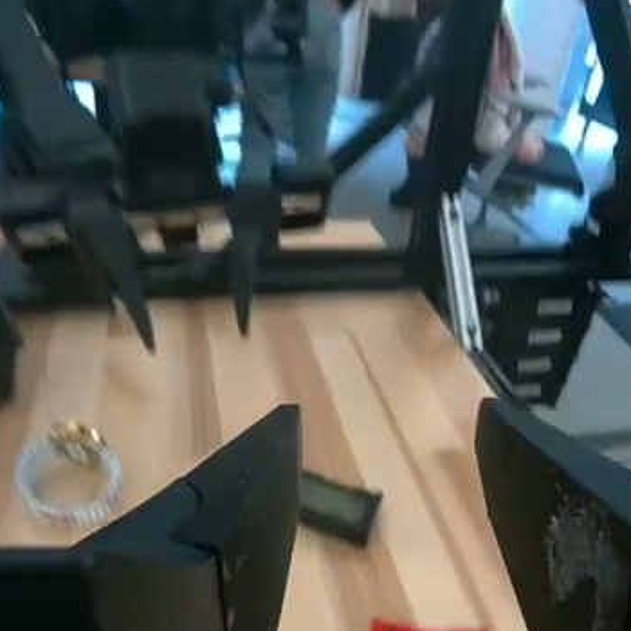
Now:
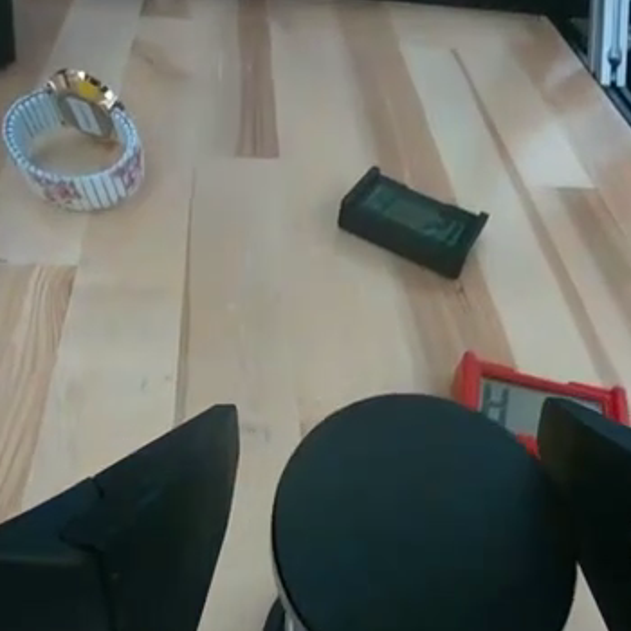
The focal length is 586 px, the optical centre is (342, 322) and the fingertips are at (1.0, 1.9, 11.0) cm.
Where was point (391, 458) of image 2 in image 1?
out of view
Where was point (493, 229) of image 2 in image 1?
[389, 499]
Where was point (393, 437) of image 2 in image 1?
out of view
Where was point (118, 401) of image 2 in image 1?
out of view
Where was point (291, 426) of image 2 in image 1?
out of view
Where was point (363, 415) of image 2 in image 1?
out of view
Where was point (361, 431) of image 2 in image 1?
out of view
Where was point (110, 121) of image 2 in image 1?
[98, 457]
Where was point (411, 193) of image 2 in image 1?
[327, 483]
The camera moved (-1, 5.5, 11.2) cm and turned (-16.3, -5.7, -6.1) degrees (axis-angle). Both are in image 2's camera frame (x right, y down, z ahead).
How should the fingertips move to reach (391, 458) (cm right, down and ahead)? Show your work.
Match in image 1: out of view, so can't triangulate
Depth ≈ 9.3 cm
Right of the camera = (x − centre x) × depth ÷ focal length = (391 − 342) × 9.3 ÷ 586 = 0.8 cm
Down from the camera = (y − centre y) × depth ÷ focal length = (458 − 322) × 9.3 ÷ 586 = 2.2 cm
Offset = (right, down, depth) − fingertips = (0.8, 2.2, 9.3) − (1.0, 1.9, 11.0) = (-0.2, 0.3, -1.7) cm
Between the fingers? yes
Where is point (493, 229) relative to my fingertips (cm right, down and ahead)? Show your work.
Match in image 1: (389, 499)
Lens distortion: small
With the camera's turn undone = (389, 499) rotated by (16.3, 5.7, 6.1) degrees = (435, 335)
Disparity in y = 335 − 229 = 106 px
Pixels from centre = 335 − 322 = 13 px
Depth = (focal length × move down − pixels from centre × move ahead) ÷ disparity = (586 × 5.5 − 13 × 11.2) ÷ 106 = (3223 − 145.6) ÷ 106 = 3077.4 ÷ 106 = 29.0 cm
Right of the camera = (x − centre x) × depth ÷ focal length = (493 − 342) × 29.0 ÷ 586 = 7.5 cm
Down from the camera = (y − centre y) × depth ÷ focal length = (229 − 322) × 29.0 ÷ 586 = -4.6 cm
Offset = (right, down, depth) − fingertips = (7.5, -4.6, 29.0) − (1.0, 1.9, 11.0) = (6.5, -6.5, 18.0) cm
Between the fingers? no
